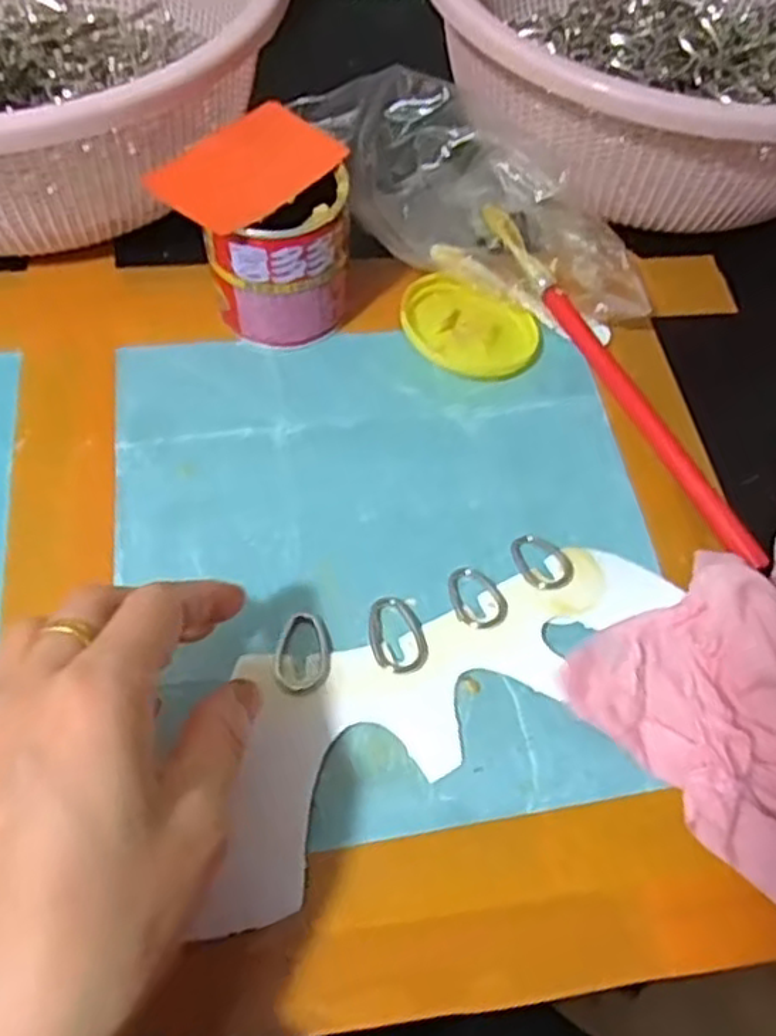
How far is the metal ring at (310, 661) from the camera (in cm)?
32.1
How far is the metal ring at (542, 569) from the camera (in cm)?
34.8
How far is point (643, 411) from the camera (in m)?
0.380
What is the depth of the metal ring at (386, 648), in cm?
32.8
